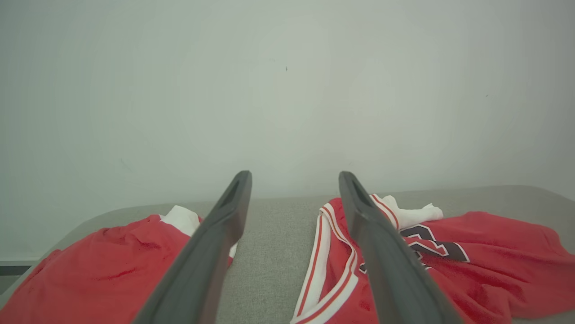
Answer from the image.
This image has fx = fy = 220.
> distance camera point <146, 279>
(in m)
The camera is 0.232m from point <146, 279>.
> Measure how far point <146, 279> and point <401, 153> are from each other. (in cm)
I get 65.0cm.
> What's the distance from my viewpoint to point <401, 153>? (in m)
Looks like 0.629m.
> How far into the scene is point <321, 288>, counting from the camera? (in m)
Estimated at 0.244m.
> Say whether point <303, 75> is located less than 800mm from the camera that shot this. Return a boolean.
true
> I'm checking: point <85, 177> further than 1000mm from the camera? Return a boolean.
false
